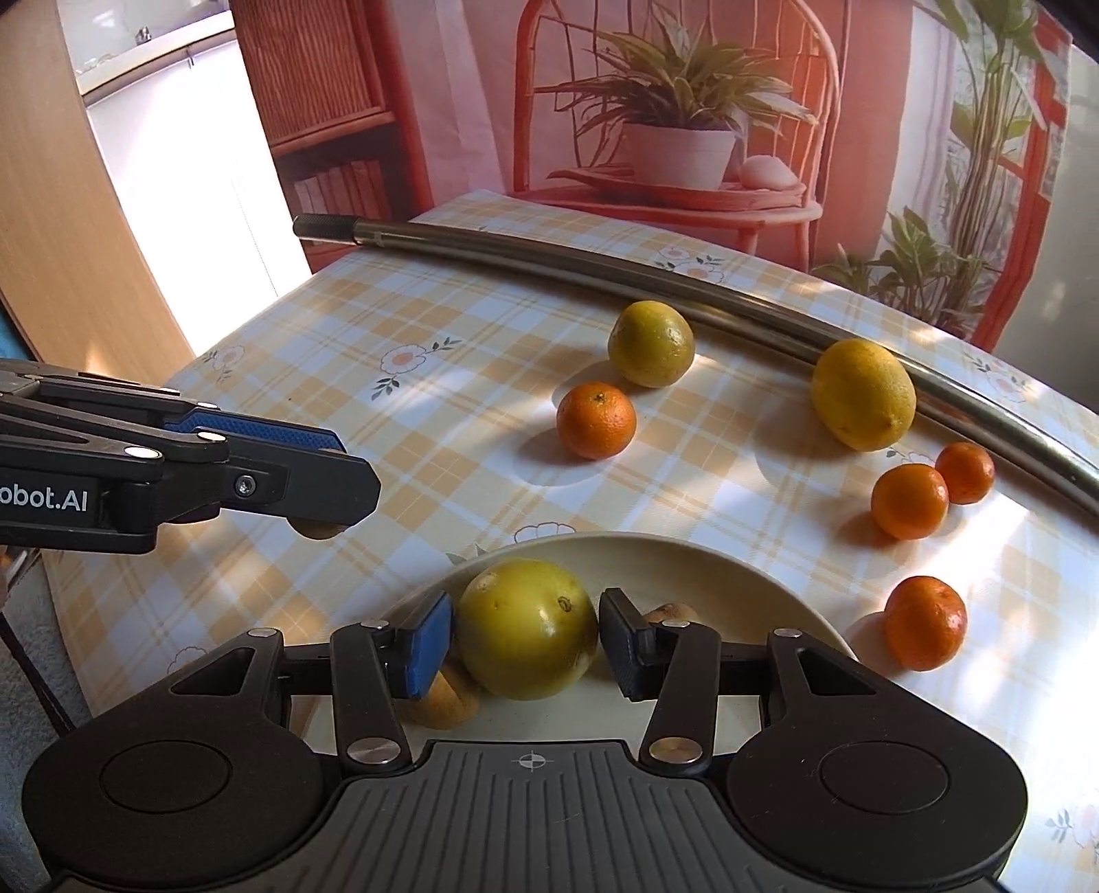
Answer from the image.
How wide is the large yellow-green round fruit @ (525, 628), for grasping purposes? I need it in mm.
40 millimetres, roughly.

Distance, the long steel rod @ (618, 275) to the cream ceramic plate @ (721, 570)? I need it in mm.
Approximately 226 millimetres.

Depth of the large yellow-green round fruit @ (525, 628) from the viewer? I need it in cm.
Estimated at 12.9 centimetres.

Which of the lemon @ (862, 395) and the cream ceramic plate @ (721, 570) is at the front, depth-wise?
That's the cream ceramic plate.

